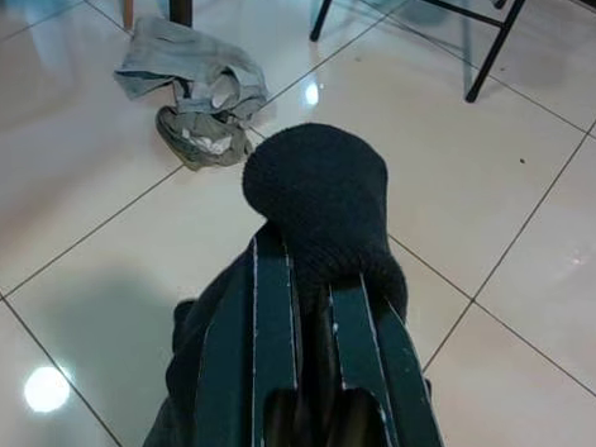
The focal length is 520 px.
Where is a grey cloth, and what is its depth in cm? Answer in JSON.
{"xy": [220, 88], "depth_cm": 108.7}
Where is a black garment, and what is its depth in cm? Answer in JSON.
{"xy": [315, 180], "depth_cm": 9.4}
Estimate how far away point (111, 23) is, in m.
1.283
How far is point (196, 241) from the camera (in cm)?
93.6
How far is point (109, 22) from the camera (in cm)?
128.6
